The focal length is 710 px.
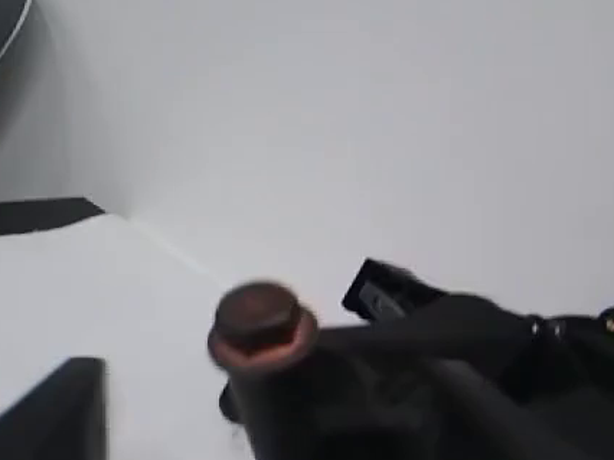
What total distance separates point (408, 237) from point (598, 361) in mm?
603

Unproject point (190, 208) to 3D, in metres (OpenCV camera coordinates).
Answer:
(-0.145, -0.027, 0.879)

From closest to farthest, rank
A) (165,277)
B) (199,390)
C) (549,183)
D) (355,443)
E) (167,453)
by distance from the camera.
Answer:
(355,443)
(167,453)
(199,390)
(549,183)
(165,277)

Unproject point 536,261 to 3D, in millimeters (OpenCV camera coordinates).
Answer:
(229, 32, 735)

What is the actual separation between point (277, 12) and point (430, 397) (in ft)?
2.438

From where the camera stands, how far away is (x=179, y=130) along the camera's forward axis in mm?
873

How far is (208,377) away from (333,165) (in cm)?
28.7

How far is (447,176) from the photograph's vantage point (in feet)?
2.493

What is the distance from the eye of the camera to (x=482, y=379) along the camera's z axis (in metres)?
0.111

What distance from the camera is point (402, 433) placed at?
0.421 ft

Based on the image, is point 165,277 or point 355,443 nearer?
point 355,443

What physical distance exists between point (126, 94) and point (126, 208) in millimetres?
147

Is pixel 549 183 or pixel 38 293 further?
pixel 549 183

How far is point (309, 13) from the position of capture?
0.793 metres

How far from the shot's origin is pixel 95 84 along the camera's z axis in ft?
2.985

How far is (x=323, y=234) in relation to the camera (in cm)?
81.8

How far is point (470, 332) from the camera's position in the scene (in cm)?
16.9

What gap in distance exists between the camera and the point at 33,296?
637mm

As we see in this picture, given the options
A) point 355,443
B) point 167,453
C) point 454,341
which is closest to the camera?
point 355,443

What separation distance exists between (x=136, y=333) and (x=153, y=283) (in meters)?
0.115

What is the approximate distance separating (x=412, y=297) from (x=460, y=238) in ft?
1.802

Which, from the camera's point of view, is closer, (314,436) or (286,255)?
(314,436)

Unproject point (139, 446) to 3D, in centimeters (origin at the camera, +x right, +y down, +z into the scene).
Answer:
(-12.3, 15.9, 51.9)
